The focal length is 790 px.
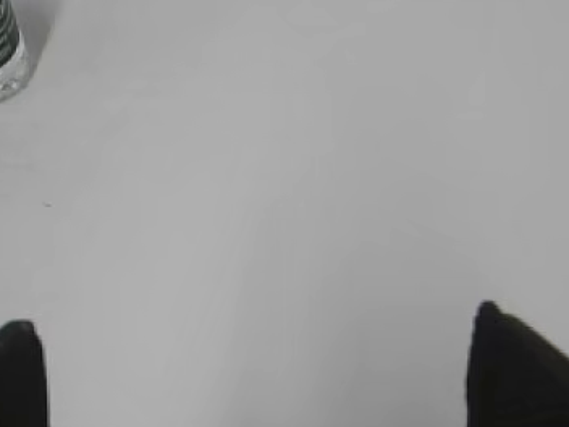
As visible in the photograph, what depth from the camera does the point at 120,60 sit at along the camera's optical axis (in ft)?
1.48

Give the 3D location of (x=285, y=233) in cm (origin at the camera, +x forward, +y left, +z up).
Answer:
(38.8, 0.0, -1.0)

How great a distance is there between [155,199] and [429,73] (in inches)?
6.84

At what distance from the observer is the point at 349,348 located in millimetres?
355

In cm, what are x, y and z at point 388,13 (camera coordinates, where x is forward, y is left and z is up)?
(48.1, -6.3, 12.1)

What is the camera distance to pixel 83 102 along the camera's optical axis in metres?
0.43

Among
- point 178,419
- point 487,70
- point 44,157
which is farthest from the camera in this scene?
point 487,70

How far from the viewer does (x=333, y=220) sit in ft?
1.29

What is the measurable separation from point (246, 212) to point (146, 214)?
0.163ft

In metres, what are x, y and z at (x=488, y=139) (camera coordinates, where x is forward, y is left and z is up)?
(0.427, -0.109, 0.039)

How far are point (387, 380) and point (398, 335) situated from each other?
0.075 ft

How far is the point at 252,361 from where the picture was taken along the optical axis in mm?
349

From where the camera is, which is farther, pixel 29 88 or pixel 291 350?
pixel 29 88

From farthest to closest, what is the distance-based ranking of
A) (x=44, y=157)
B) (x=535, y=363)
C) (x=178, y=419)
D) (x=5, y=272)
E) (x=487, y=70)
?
(x=487, y=70) > (x=44, y=157) > (x=5, y=272) > (x=178, y=419) > (x=535, y=363)

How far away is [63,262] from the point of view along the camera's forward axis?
37.4 centimetres

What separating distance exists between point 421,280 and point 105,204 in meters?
0.16

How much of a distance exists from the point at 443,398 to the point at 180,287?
0.13 meters

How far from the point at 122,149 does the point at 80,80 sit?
5.8cm

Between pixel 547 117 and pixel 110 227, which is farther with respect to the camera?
pixel 547 117

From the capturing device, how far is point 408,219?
1.296ft

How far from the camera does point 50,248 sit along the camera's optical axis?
378 mm

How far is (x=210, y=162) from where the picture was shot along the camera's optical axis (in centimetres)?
41.2

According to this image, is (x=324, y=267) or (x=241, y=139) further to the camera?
(x=241, y=139)
